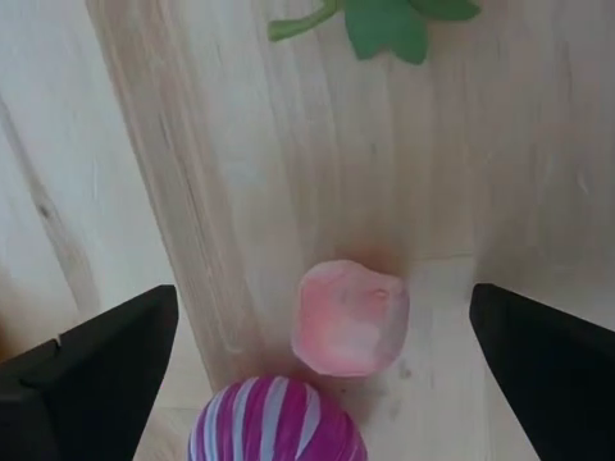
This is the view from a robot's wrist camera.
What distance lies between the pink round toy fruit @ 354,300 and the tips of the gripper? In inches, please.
0.4 inches

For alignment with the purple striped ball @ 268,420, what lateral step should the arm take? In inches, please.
Left by 0.6 inches

